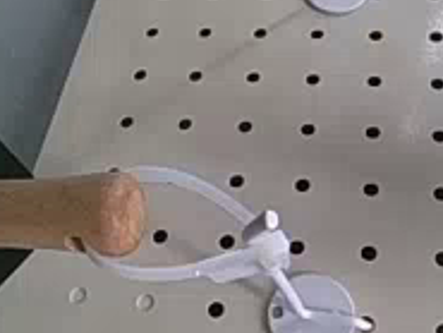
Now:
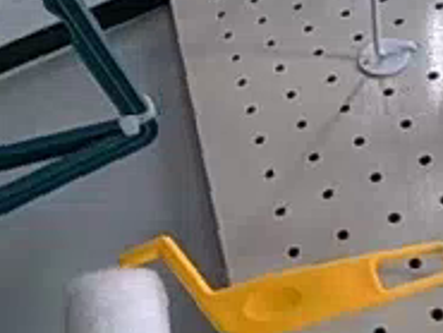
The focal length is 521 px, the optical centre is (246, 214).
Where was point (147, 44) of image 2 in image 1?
out of view
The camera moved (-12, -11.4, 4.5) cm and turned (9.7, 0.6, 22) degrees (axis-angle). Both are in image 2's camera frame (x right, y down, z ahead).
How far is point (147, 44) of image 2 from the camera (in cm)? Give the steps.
In image 1: out of view, so can't triangulate
Depth by eye ≈ 48.0 cm
